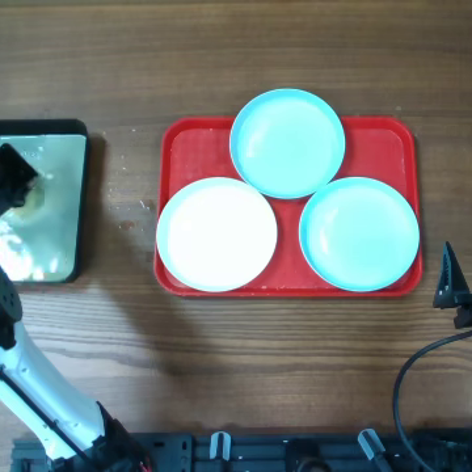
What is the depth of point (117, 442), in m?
0.698
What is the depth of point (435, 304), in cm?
73.1
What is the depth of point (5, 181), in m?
0.811
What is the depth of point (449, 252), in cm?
72.0
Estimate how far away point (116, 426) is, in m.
0.703
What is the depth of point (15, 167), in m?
0.857
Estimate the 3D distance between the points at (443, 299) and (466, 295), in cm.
3.3
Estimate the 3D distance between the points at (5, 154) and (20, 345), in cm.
40.3
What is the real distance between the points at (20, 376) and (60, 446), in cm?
12.1
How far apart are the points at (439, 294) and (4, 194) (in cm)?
59.9
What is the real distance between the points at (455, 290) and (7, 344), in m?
0.469
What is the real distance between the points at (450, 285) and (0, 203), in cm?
62.1
